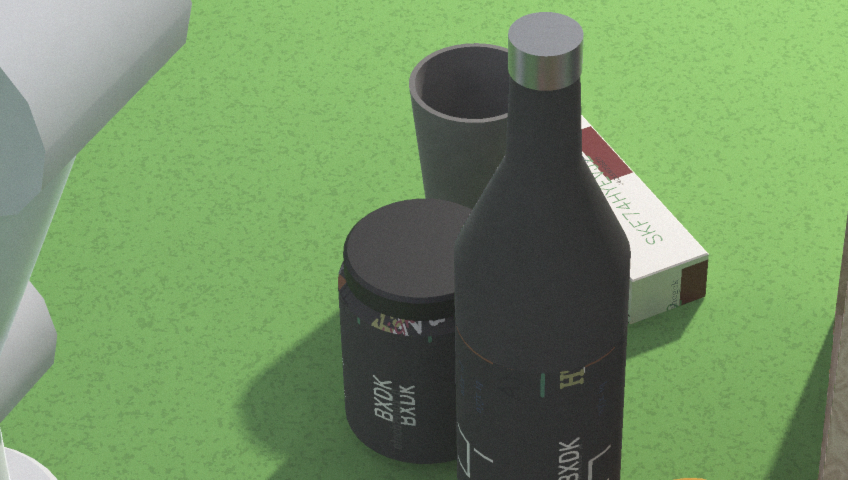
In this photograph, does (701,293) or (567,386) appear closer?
(567,386)

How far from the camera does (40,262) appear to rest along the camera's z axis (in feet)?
4.31

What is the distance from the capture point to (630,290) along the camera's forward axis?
1.25 m

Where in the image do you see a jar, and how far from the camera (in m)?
(401, 329), 1.131 m

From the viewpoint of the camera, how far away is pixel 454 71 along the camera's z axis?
127.6cm

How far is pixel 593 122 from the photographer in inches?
55.06

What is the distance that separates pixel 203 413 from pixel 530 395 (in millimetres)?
247

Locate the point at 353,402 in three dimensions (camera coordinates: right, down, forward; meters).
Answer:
(-0.035, 0.080, 1.187)

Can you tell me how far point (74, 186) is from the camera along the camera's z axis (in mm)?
1364

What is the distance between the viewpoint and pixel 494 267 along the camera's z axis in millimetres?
1005

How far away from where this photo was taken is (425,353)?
3.728ft

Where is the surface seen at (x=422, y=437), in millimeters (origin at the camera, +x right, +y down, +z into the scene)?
(-1, 97, 1174)

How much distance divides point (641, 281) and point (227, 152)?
10.74 inches

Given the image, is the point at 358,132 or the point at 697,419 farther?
the point at 358,132

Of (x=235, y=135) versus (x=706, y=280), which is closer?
(x=706, y=280)

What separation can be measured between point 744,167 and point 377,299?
32.1cm

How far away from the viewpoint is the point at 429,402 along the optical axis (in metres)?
1.16

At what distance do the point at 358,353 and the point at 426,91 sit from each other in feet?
0.58
